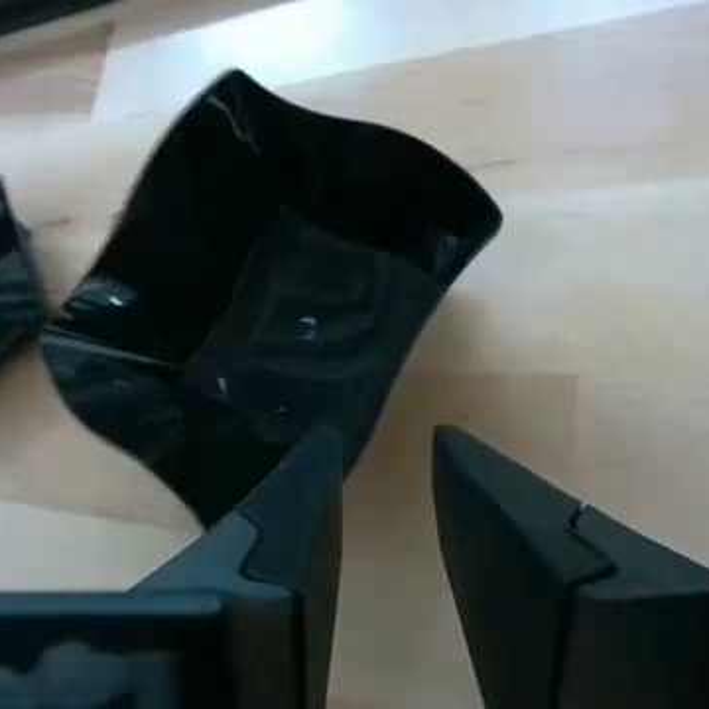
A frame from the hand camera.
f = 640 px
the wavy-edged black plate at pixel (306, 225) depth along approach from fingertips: 0.08 m
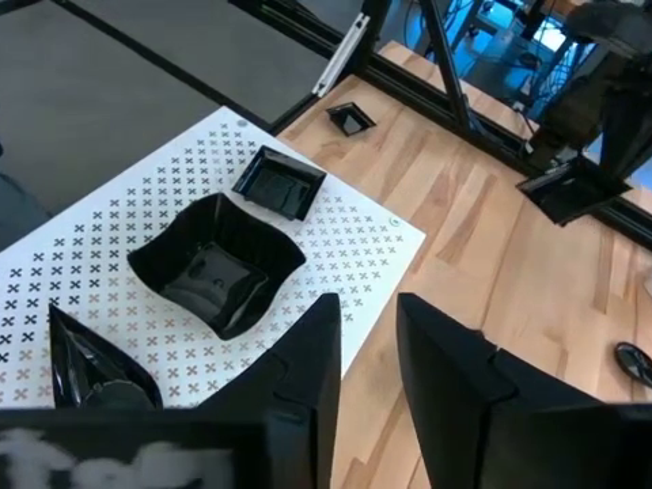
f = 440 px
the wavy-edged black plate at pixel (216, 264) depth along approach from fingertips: 0.20 m
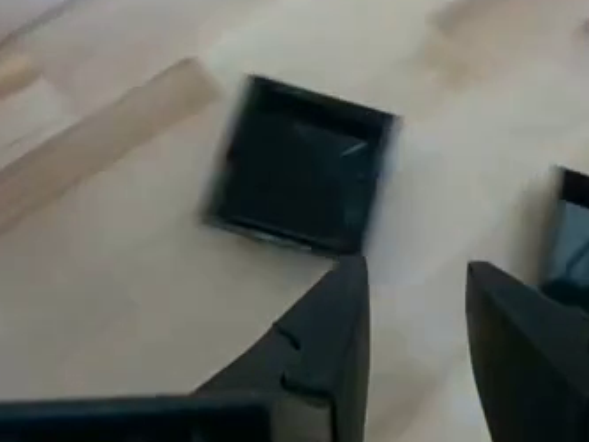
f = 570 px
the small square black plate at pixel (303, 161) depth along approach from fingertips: 0.12 m
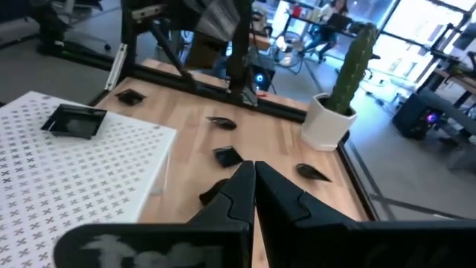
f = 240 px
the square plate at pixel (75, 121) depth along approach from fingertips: 0.22 m
